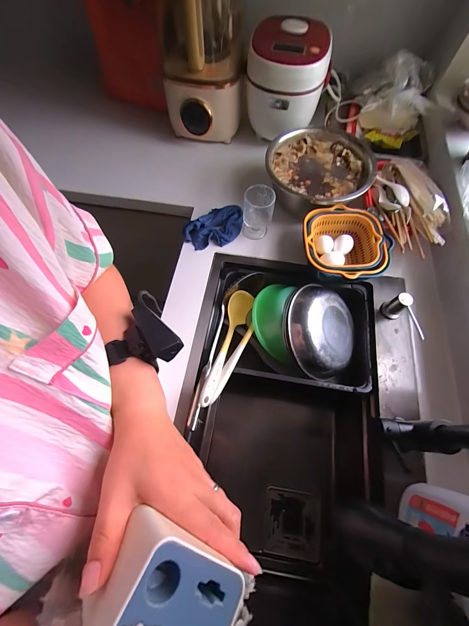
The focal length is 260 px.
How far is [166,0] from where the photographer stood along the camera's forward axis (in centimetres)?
59.2

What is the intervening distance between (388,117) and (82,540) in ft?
3.565

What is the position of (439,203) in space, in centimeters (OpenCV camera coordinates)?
(41.7, -22.3, 53.7)

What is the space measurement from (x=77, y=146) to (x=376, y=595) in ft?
4.394

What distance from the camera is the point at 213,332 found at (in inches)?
22.94

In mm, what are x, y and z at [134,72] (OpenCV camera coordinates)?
(-292, -702, 770)

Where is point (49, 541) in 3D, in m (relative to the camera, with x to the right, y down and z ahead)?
(-0.148, 0.183, 0.212)

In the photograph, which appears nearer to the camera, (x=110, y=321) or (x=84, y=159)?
(x=110, y=321)

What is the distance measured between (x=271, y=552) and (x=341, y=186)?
865mm

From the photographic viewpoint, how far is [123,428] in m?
0.247

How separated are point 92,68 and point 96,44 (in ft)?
0.208

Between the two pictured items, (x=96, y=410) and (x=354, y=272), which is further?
(x=354, y=272)

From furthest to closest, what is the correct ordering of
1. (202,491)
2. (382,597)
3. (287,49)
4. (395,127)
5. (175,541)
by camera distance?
1. (395,127)
2. (287,49)
3. (382,597)
4. (202,491)
5. (175,541)

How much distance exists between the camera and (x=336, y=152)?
68.0cm

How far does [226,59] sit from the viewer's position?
685 mm

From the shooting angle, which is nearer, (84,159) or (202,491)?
(202,491)

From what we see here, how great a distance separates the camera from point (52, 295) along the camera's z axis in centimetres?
19.1

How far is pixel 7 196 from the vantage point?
0.537 ft

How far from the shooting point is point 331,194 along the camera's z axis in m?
0.626

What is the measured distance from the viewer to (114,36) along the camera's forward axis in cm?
71.8

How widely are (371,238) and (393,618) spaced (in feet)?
2.038

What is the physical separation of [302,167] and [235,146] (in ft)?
0.962

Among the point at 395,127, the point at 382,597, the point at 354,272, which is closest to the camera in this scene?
the point at 382,597
